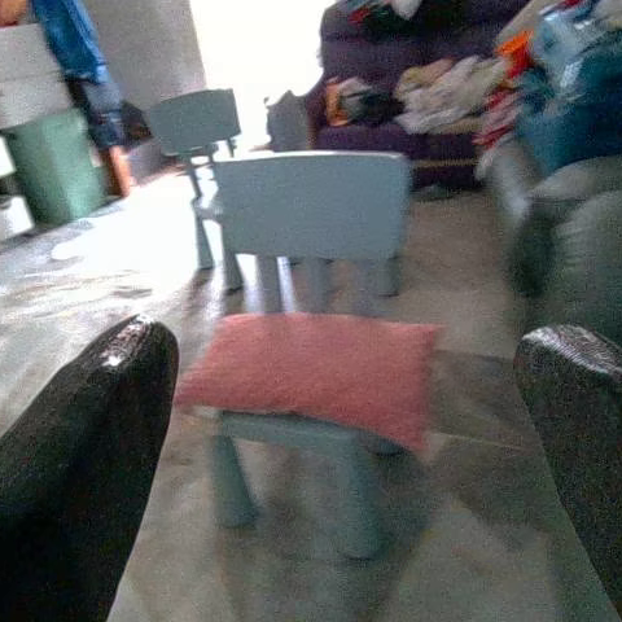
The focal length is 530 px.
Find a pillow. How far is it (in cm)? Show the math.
Location: (347, 369)
Edge pixels: (206, 353), (427, 388)
Size in the image = √((427 - 206)² + (388 - 353)²) = 224 px
Actual size ≈ 37.2 cm
Depth = focal length · actual size / size in the image = 530 · 37.2 / 224 = 88.0 cm
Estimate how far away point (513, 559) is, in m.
0.871
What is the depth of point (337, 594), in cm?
86.0
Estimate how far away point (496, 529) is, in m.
0.917
